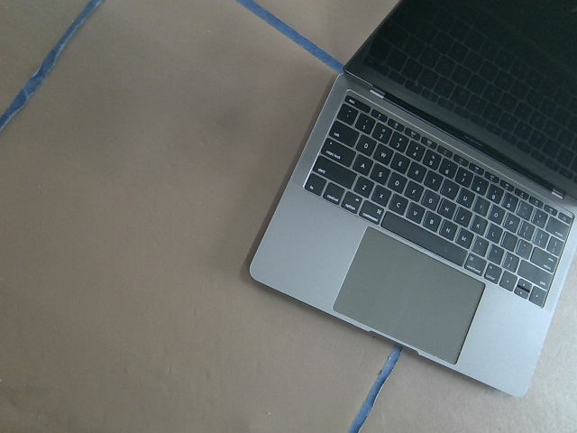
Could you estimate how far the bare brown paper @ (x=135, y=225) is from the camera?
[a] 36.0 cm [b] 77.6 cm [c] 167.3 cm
[a] 36.0 cm
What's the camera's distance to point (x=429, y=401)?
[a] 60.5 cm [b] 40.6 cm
[b] 40.6 cm
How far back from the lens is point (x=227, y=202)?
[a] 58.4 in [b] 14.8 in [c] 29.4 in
[b] 14.8 in
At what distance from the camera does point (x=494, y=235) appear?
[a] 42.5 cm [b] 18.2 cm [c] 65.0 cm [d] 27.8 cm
[a] 42.5 cm
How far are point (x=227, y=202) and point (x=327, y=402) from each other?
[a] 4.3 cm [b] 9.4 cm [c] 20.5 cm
[c] 20.5 cm
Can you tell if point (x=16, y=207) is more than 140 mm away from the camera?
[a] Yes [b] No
[a] Yes
